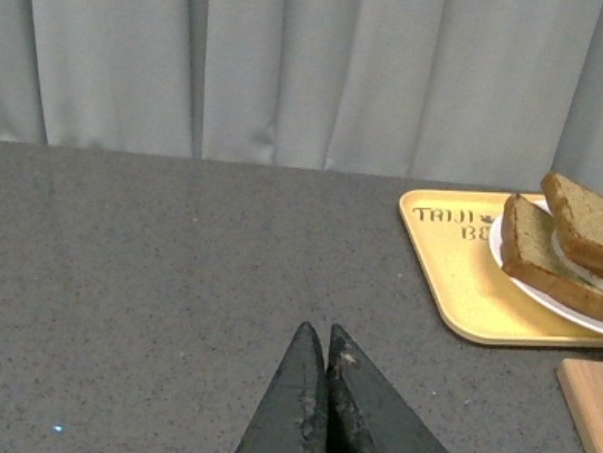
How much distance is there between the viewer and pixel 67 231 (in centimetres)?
57.7

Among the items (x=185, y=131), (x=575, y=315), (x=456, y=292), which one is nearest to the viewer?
(x=575, y=315)

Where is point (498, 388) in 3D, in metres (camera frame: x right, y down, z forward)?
(0.143, 0.119, 0.462)

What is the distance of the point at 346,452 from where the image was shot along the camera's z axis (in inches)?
3.07

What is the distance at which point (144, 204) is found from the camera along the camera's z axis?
63.4 cm

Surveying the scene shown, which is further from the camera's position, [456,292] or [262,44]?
[262,44]

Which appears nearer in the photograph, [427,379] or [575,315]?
[427,379]

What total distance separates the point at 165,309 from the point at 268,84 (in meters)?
0.287

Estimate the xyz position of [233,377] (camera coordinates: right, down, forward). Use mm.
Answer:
(-49, 108, 442)

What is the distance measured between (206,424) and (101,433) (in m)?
0.068

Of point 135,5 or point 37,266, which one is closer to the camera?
point 37,266

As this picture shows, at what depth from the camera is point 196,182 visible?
0.689m

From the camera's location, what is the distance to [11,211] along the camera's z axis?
596 mm

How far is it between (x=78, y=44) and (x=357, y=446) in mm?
664

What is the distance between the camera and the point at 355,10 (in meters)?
0.625

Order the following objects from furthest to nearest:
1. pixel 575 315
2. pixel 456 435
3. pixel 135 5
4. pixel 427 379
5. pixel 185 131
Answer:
pixel 185 131, pixel 135 5, pixel 575 315, pixel 427 379, pixel 456 435

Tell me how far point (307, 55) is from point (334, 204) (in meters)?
0.159

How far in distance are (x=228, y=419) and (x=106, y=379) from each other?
0.093 metres

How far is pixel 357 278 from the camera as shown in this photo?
0.562m

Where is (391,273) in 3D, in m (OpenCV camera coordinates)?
(0.082, 0.043, 0.575)

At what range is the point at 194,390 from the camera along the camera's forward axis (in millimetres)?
427

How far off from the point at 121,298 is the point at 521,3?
470 millimetres

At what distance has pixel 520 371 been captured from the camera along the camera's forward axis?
1.581ft
